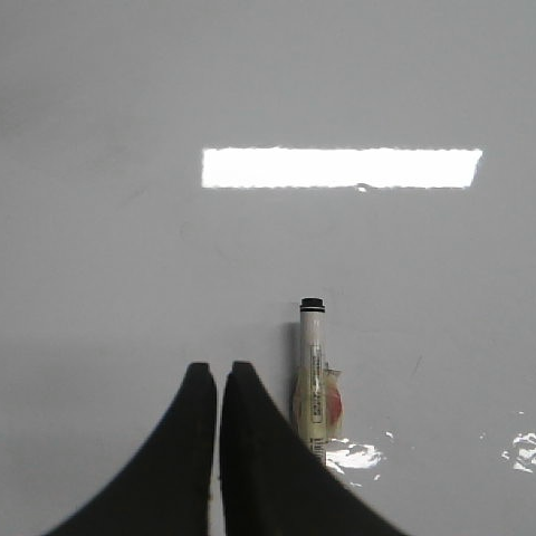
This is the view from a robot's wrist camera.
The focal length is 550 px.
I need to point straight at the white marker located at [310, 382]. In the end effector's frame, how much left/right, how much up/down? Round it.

Right 6 centimetres, down 12 centimetres

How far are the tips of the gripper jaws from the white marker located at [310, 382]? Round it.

About 22 centimetres

